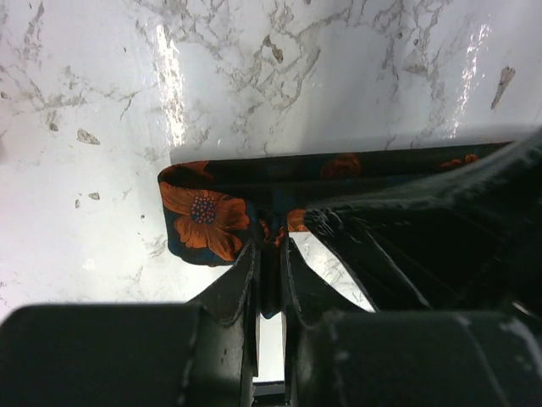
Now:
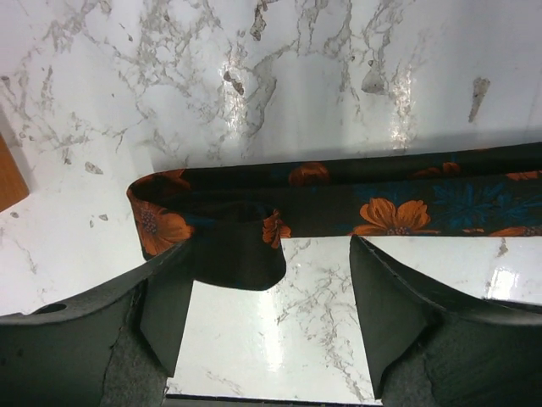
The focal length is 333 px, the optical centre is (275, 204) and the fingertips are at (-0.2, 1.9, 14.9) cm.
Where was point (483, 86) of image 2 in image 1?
[509, 75]
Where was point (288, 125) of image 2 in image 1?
[324, 100]
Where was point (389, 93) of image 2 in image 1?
[427, 75]
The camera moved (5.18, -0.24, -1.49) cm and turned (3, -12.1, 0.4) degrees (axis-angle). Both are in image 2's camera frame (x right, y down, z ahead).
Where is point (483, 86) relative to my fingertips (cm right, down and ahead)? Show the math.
Same point in image 1: (509, 75)
Lens distortion: small
Without the rotation = (509, 75) rotated by (-3, 12.1, -0.4) degrees = (626, 69)
Disparity in x = 626 - 483 = 143 px
Pixels from centre = 626 - 275 = 351 px
Depth = (focal length * move right - pixels from centre * move ahead) / disparity = (333 * 5.18 - 351 * (-1.49)) / 143 = (1724.94 - (-522.99)) / 143 = 2247.93 / 143 = 15.7 cm
Right of the camera ~ 10.0 cm
Down from the camera ~ -5.6 cm
Offset = (right, down, depth) - fingertips = (10.0, -5.6, 15.7) - (-0.2, 1.9, 14.9) = (10.2, -7.5, 0.8) cm
Would the fingertips close on that exact spot? no
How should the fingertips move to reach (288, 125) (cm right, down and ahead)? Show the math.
Same point in image 1: (324, 100)
Lens distortion: small
Without the rotation = (324, 100) rotated by (-3, 12.1, -0.4) degrees = (397, 113)
Disparity in x = 397 - 288 = 109 px
Pixels from centre = 397 - 275 = 122 px
Depth = (focal length * move right - pixels from centre * move ahead) / disparity = (333 * 5.18 - 122 * (-1.49)) / 109 = (1724.94 - (-181.78)) / 109 = 1906.72 / 109 = 17.5 cm
Right of the camera = (x - centre x) * depth / focal length = (288 - 275) * 17.5 / 333 = 0.7 cm
Down from the camera = (y - centre y) * depth / focal length = (125 - 204) * 17.5 / 333 = -4.2 cm
Offset = (right, down, depth) - fingertips = (0.7, -4.2, 17.5) - (-0.2, 1.9, 14.9) = (0.9, -6.1, 2.6) cm
Would the fingertips close on that exact spot? no
